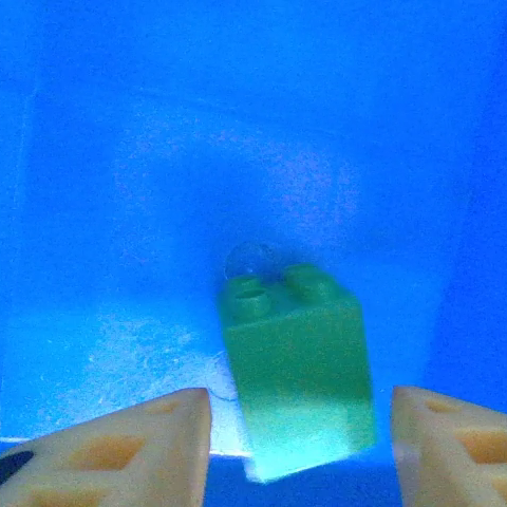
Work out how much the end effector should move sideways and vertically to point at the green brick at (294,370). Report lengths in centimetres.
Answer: Left by 0.1 centimeters; up by 0.8 centimeters.
